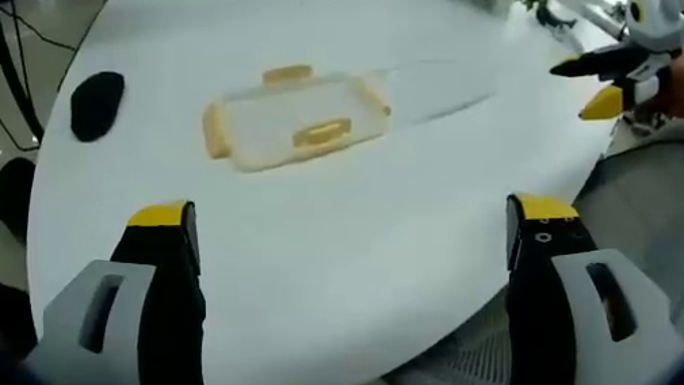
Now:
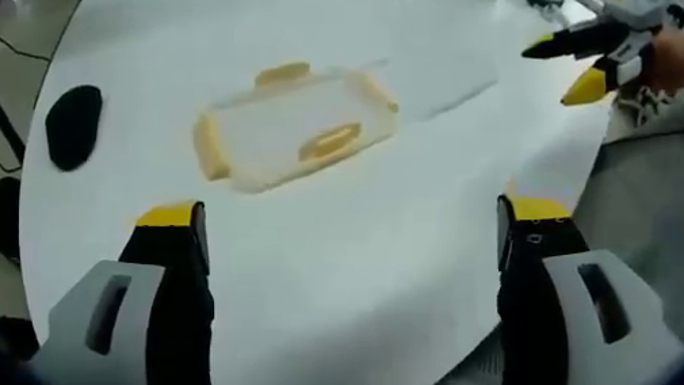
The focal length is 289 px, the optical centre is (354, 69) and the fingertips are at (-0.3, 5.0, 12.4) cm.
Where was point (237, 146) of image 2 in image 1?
[240, 132]
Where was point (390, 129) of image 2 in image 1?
[383, 129]
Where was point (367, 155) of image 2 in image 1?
[359, 150]
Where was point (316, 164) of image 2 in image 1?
[309, 152]
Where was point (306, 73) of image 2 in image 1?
[310, 75]
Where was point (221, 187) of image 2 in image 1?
[222, 165]
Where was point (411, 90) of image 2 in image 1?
[407, 96]
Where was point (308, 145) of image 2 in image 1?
[301, 134]
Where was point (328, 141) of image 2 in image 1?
[319, 132]
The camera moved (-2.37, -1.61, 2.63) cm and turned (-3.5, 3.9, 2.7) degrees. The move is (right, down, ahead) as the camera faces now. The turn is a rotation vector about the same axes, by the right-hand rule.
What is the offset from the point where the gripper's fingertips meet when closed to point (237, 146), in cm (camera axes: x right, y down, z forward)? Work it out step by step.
Same point in image 1: (240, 132)
Lens distortion: small
Corrected for the turn = (240, 132) rotated by (3.5, -3.9, -2.7) degrees = (221, 121)
Shift in y = 121 - 146 = -25 px
Pixels from centre = 121 - 69 = 52 px
Depth = (focal length × move down - pixels from centre × move ahead) / shift = (289 × (-1.61) - 52 × 2.63) / (-25) = (-465.29 - 136.76) / (-25) = -602.05 / (-25) = 24.1 cm
Right of the camera ≈ -10.7 cm
Down from the camera ≈ 7.0 cm
From the fingertips = (right, down, depth) - fingertips = (-10.7, 7.0, 24.1) - (-0.3, 5.0, 12.4) = (-10.4, 2.0, 11.7) cm
Is that point where the fingertips would close? no
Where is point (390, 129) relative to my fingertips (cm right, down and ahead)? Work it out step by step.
Same point in image 1: (383, 129)
Lens distortion: small
Corrected for the turn = (383, 129) rotated by (3.5, -3.9, -2.7) degrees = (365, 110)
Shift in x = 365 - 390 = -25 px
Pixels from centre = 365 - 354 = 11 px
Depth = (focal length × move right - pixels from centre × move ahead) / shift = (289 × (-2.37) - 11 × 2.63) / (-25) = (-684.93 - 28.93) / (-25) = -713.86 / (-25) = 28.6 cm
Right of the camera ≈ 3.7 cm
Down from the camera ≈ 6.1 cm
From the fingertips = (right, down, depth) - fingertips = (3.7, 6.1, 28.6) - (-0.3, 5.0, 12.4) = (4.0, 1.1, 16.2) cm
Is that point where the fingertips would close? no
